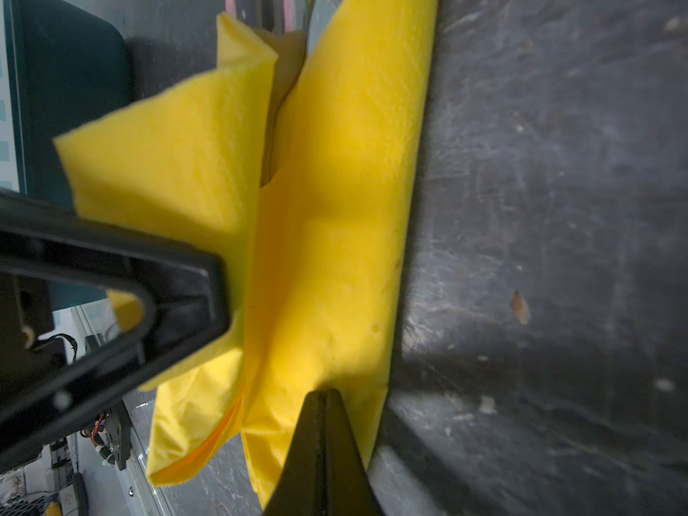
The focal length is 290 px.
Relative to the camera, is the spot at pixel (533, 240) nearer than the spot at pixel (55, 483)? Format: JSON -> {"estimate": true}
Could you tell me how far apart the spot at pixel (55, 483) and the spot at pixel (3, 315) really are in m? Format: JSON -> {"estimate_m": 1.408}
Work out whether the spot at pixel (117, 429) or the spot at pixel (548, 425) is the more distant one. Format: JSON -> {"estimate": "spot at pixel (117, 429)"}
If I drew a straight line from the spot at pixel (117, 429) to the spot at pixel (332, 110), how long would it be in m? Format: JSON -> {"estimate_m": 0.419}
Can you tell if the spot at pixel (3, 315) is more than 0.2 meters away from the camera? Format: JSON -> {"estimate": false}
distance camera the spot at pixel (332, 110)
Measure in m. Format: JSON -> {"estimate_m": 0.079}
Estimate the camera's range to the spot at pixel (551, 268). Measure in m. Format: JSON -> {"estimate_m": 0.065}
